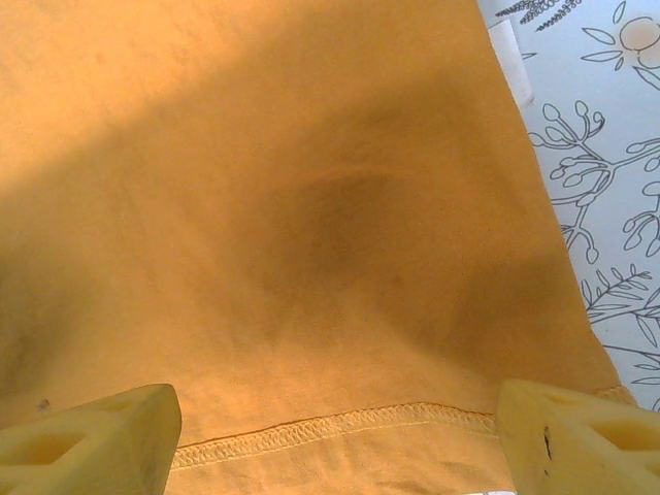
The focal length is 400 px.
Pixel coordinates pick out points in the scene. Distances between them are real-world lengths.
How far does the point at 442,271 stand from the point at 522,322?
0.097ft

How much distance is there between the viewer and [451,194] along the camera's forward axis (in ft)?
0.447

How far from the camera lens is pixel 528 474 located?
3.19 inches

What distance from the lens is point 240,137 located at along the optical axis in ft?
0.531

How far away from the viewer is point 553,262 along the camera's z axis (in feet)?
0.414

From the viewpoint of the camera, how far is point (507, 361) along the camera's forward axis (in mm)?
129

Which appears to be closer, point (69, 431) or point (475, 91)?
point (69, 431)

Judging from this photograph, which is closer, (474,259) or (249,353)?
(474,259)

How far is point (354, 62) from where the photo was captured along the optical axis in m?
0.146

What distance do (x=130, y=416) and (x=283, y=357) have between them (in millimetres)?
81

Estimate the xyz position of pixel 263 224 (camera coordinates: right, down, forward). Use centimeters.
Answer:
(-2.7, -0.9, 15.8)

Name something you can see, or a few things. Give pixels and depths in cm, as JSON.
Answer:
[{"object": "floral tablecloth", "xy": [607, 155], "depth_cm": 12.3}]

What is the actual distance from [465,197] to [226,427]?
12.7 centimetres

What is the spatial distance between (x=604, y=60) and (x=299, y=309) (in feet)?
0.427

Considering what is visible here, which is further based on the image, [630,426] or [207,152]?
[207,152]

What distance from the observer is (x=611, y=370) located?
0.120 m

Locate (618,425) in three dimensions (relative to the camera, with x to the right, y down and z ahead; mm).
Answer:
(51, 32, 72)

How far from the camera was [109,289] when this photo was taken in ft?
0.592
